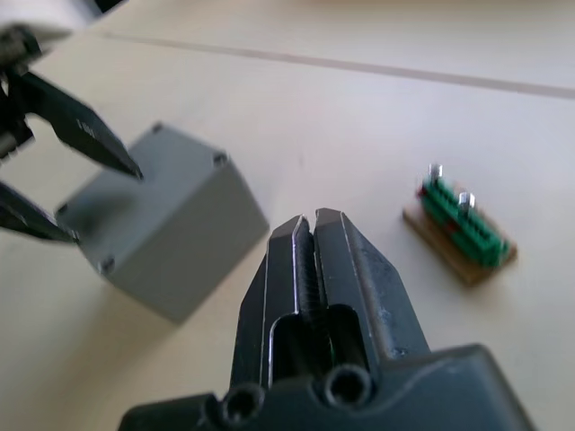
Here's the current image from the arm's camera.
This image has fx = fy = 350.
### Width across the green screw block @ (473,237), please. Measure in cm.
1.5 cm.

